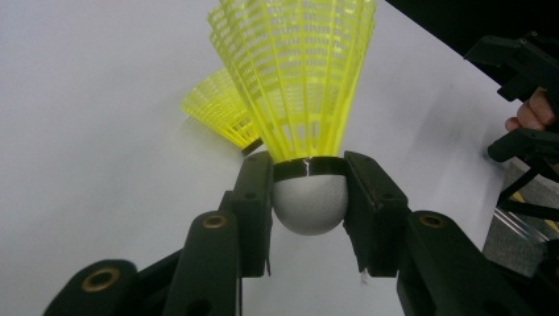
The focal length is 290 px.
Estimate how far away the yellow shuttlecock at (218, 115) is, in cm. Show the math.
True size ≈ 5.2 cm
Endpoints: (201, 83), (234, 143)
Size in pixels = √((234 − 201)² + (143 − 83)²) = 68 px
Depth = focal length × true size / size in pixels = 290 × 5.2 / 68 = 22.2 cm
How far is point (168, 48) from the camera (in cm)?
27.8
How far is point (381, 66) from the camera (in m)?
0.365
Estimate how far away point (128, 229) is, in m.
0.195
